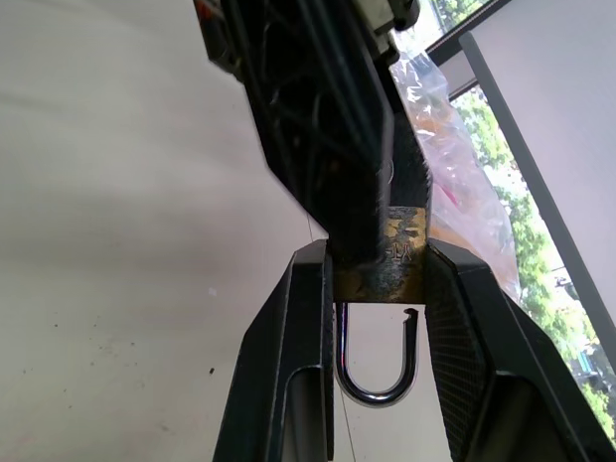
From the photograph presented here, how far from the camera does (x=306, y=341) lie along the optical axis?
0.206ft

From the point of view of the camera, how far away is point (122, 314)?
19.6 centimetres

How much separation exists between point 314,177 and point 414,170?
0.097 ft

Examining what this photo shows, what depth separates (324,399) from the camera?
63mm

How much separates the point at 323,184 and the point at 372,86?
20mm

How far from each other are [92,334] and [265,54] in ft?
0.545

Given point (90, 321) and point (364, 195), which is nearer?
point (364, 195)

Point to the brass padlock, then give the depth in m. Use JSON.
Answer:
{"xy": [401, 259], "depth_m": 0.094}

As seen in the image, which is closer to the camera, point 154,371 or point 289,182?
point 289,182

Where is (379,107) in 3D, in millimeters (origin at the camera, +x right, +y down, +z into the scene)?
(13, -22, 70)

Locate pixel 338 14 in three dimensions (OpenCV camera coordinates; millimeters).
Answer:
(5, -38, 69)

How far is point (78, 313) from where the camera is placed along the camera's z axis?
18.3cm

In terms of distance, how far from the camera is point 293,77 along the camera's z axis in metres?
0.071

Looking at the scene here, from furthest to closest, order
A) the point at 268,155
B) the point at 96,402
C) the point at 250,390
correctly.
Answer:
the point at 96,402 → the point at 268,155 → the point at 250,390

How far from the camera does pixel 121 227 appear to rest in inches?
8.57

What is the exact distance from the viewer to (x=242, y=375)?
6.0 centimetres

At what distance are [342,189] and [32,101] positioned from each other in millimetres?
222

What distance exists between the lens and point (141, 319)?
202mm
